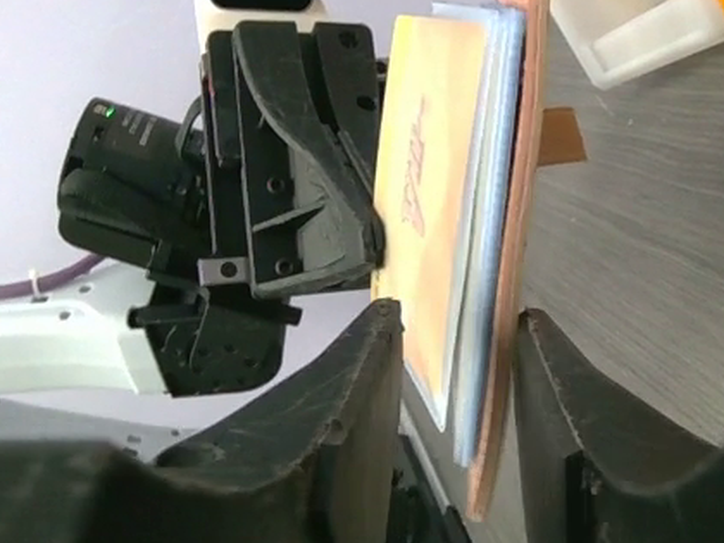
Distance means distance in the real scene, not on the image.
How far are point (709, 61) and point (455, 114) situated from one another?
0.284 meters

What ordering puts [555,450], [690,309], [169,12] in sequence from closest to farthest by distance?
[555,450] < [690,309] < [169,12]

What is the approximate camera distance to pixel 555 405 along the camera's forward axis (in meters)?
0.090

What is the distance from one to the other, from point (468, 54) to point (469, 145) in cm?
1.9

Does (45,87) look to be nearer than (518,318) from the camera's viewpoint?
No

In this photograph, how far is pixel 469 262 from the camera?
14.3cm

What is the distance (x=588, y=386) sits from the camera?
0.311ft

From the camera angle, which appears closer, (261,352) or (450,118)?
(450,118)

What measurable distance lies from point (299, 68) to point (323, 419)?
0.203 m

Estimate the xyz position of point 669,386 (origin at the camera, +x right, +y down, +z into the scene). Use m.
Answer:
(0.144, 0.055, 0.335)

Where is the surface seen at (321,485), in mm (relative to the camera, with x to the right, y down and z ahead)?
(-4, 21, 75)

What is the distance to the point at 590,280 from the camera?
430 mm

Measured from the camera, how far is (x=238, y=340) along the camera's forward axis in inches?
15.12

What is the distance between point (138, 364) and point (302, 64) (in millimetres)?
196

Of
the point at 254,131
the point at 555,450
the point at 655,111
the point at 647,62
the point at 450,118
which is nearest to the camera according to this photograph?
the point at 555,450

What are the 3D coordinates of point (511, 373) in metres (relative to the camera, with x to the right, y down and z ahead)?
(0.029, 0.020, 0.142)

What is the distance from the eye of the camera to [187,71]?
2.415 ft

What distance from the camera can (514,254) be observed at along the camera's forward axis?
136 mm

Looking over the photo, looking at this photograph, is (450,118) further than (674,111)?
No

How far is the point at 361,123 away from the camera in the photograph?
25.5cm

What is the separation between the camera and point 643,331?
36.4 cm

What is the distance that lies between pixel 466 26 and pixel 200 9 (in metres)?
0.188

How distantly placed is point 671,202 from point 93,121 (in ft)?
0.921
